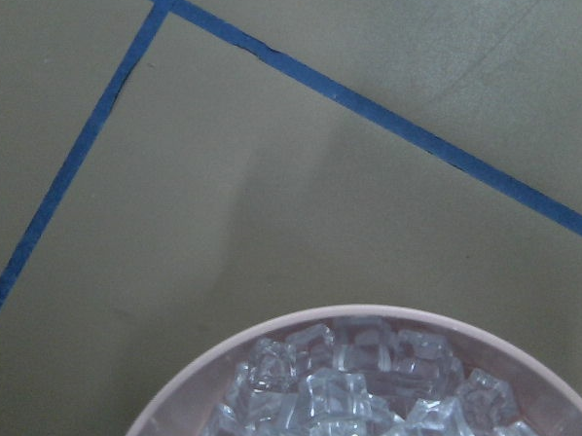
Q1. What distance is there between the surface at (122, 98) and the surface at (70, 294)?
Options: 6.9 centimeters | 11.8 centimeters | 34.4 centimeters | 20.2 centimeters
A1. 11.8 centimeters

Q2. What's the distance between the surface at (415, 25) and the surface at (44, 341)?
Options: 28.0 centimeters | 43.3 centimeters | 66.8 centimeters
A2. 28.0 centimeters

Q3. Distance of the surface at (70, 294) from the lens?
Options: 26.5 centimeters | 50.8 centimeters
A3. 26.5 centimeters

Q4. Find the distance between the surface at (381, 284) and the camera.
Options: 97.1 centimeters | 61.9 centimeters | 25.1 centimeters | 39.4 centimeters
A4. 25.1 centimeters

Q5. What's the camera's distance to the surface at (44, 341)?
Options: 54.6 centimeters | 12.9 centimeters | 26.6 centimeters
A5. 26.6 centimeters

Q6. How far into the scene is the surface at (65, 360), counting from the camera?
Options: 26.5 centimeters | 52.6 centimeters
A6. 26.5 centimeters

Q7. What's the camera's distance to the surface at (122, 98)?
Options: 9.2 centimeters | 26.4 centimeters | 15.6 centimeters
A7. 26.4 centimeters

